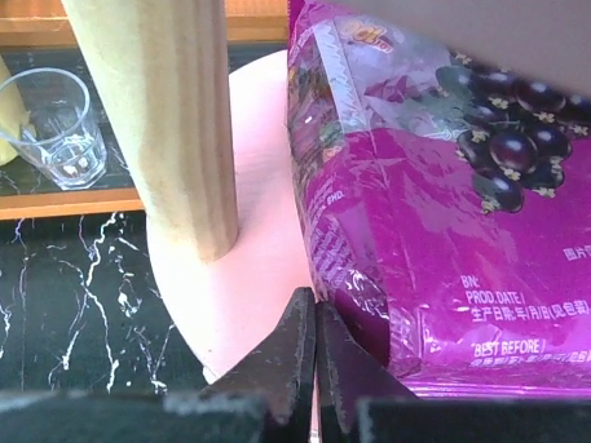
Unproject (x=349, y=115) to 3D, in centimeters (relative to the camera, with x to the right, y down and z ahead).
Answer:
(1.6, -3.1, 14.8)

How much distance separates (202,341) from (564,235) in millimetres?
117

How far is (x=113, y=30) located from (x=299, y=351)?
0.069 metres

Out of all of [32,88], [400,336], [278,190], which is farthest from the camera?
[32,88]

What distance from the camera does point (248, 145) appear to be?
0.209 m

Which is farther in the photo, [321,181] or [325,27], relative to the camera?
[325,27]

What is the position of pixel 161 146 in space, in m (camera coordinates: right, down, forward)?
(-0.032, -0.018, 0.122)

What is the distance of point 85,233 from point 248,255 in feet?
0.838

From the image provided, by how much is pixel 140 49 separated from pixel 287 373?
0.213 feet

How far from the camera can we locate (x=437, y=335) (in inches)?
4.49

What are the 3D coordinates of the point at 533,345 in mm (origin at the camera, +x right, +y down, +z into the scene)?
(57, 30, 116)

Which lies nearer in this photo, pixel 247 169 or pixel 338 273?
pixel 338 273

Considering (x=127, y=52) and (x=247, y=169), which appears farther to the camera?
(x=247, y=169)

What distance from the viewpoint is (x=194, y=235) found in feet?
0.538

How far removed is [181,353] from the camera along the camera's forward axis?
359 mm

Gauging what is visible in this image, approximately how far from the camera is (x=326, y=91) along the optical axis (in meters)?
0.157

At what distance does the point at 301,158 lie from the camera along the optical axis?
161 millimetres

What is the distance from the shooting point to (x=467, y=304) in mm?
116

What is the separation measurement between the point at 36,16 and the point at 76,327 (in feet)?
0.669

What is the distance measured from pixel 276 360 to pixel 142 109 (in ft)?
0.197

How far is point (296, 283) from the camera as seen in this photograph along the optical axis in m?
0.184

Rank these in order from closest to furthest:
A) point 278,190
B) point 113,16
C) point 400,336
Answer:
1. point 113,16
2. point 400,336
3. point 278,190

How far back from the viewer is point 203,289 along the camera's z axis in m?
0.180
